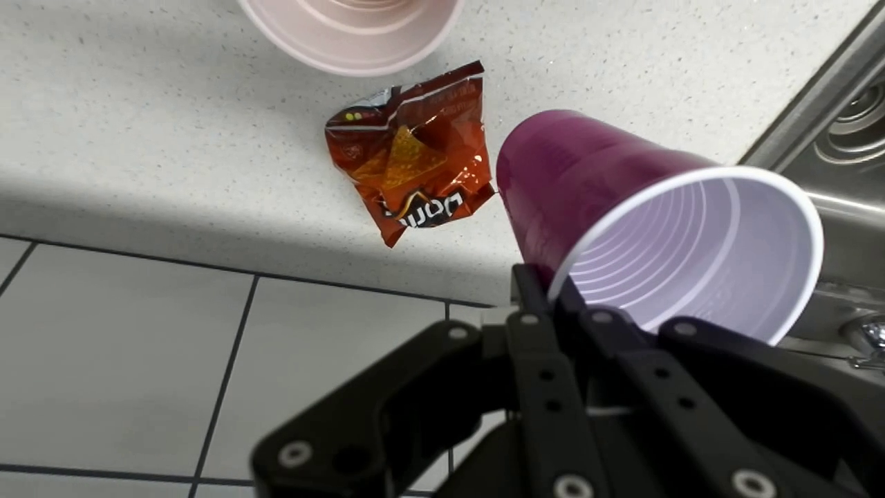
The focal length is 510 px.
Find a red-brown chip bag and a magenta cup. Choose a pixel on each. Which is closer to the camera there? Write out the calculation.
Red-brown chip bag: pixel (406, 137), depth ≈ 32.7 cm
Magenta cup: pixel (680, 236), depth ≈ 20.2 cm
Comparison: 20.2 < 32.7
Closer to the camera: magenta cup
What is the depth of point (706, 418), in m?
0.084
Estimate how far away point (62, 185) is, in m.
0.436
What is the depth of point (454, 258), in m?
0.499
